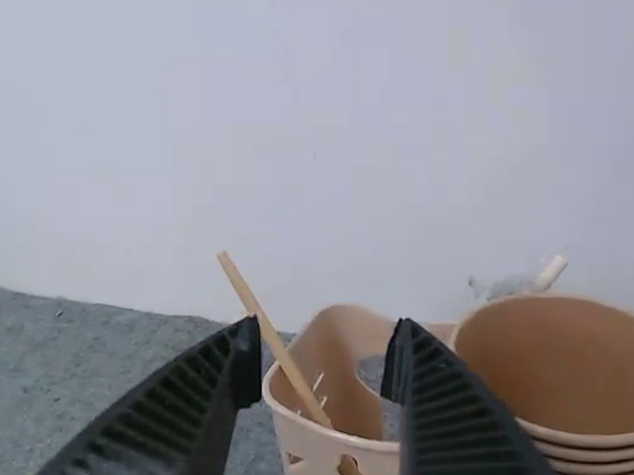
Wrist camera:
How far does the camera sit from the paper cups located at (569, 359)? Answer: Close to 0.218m.
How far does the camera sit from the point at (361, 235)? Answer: Close to 0.439m.
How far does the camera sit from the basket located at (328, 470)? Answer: Close to 0.213m.
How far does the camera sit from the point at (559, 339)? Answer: Close to 0.218m.
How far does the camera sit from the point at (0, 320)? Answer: Close to 0.557m.
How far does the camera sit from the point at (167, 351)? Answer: Close to 0.495m.
